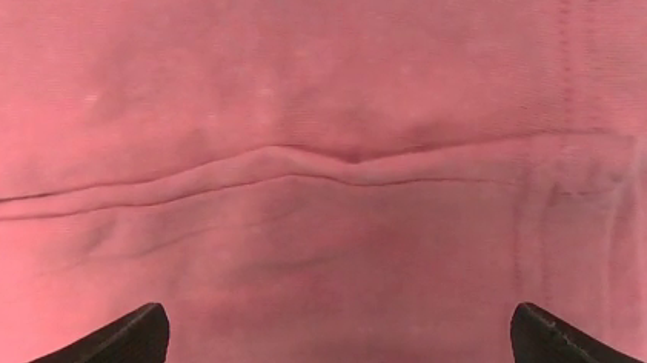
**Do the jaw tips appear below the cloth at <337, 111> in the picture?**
Yes.

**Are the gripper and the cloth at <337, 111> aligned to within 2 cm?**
No.

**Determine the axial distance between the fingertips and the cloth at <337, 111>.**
37 mm along the approach axis.

